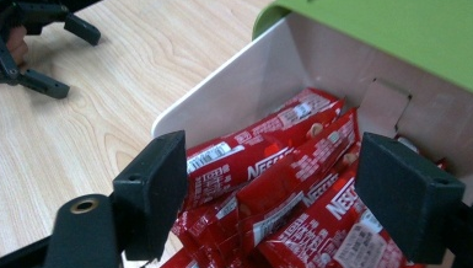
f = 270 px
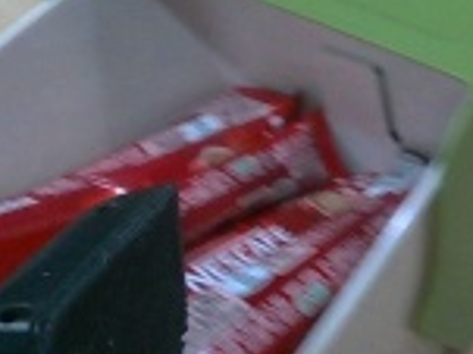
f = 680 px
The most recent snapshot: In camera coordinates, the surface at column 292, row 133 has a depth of 24.1 cm.
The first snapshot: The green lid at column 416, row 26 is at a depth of 12.9 cm.
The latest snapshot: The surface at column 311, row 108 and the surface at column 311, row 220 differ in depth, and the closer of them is the surface at column 311, row 220.
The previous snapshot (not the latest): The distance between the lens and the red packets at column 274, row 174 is 12.6 cm.
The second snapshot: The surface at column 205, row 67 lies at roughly 27.0 cm from the camera.
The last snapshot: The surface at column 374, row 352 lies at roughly 15.9 cm from the camera.
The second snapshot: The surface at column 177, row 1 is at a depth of 24.6 cm.
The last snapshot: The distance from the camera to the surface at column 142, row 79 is 25.3 cm.
